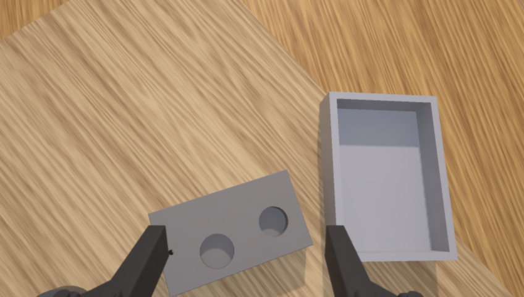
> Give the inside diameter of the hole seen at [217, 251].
2.9cm
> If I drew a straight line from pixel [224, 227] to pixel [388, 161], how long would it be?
17.7cm
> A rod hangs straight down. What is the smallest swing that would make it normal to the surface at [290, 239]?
0 degrees
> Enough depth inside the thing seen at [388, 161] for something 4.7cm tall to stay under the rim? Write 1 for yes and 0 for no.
0
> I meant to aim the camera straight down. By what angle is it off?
15 degrees
